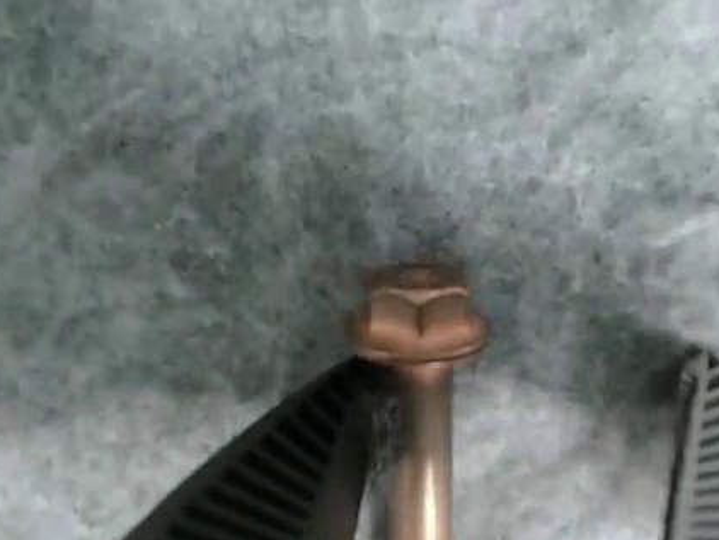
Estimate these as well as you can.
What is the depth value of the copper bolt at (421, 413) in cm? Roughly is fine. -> 11 centimetres
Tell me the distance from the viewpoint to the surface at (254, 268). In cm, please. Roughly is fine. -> 12 centimetres
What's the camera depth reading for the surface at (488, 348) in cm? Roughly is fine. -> 12 centimetres
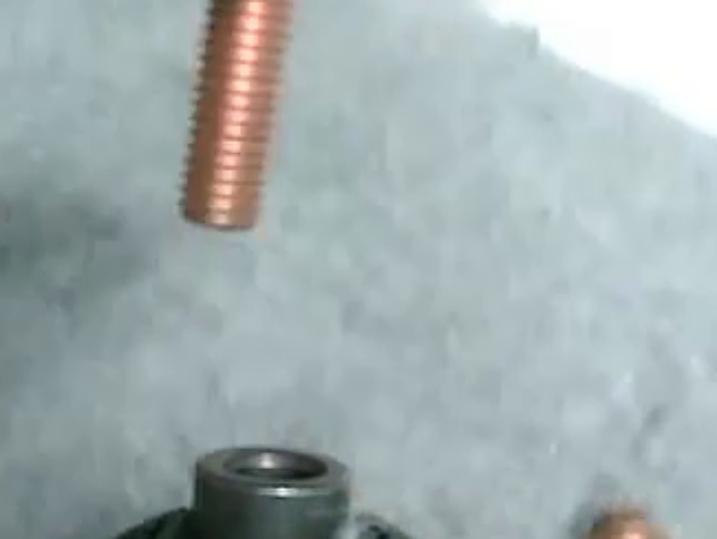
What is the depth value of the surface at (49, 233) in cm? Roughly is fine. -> 28 centimetres
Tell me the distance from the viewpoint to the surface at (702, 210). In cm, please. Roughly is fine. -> 38 centimetres
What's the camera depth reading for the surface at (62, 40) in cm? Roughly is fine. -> 36 centimetres
